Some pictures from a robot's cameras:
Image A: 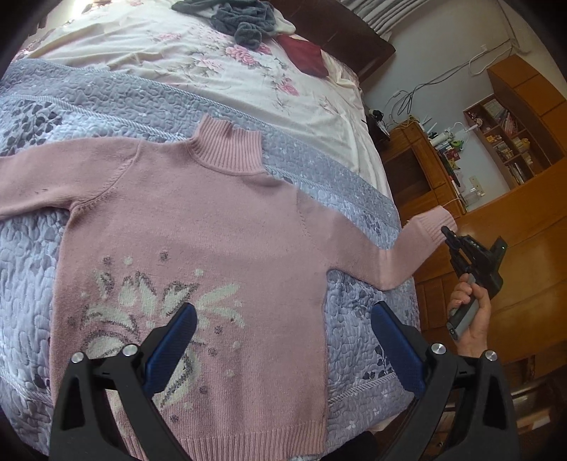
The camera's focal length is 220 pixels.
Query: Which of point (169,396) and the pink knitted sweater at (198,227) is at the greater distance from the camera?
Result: The pink knitted sweater at (198,227).
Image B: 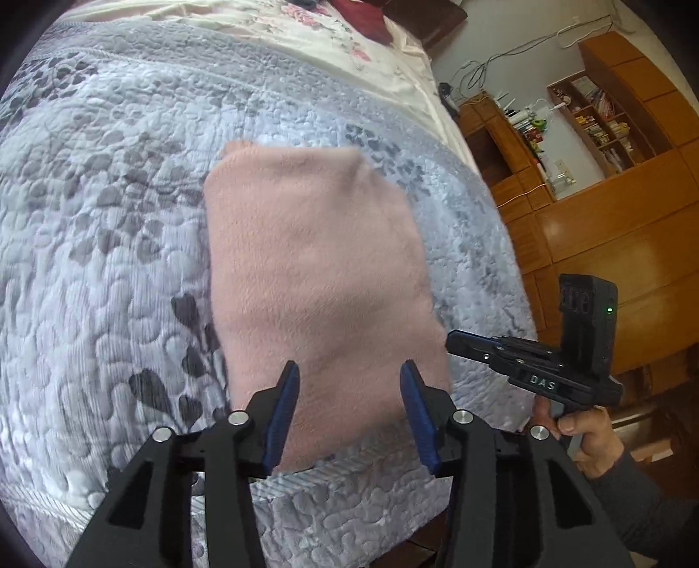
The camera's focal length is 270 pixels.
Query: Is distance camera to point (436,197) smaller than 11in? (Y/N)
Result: N.
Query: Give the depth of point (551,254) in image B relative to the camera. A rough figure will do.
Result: 51in.
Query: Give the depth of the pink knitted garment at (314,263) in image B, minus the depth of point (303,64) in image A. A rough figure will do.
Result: -27in.
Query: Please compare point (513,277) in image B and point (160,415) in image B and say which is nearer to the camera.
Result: Point (160,415) in image B.
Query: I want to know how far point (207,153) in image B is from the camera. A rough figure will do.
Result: 9in.
